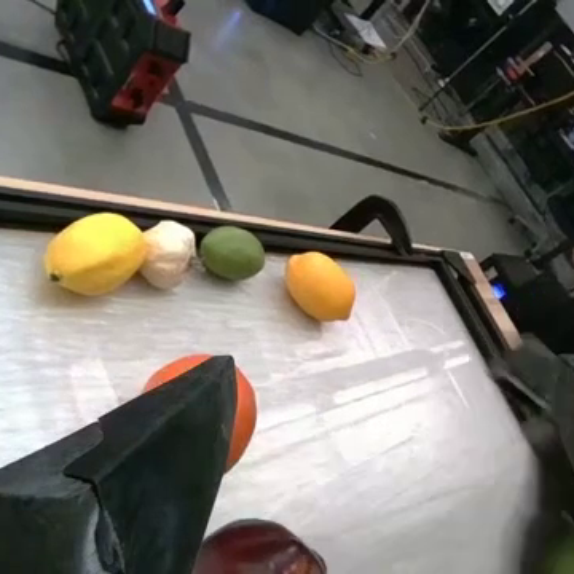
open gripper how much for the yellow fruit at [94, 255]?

0.059 meters

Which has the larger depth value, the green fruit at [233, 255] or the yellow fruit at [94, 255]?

The green fruit

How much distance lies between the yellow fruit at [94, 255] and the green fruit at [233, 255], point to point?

0.125 meters

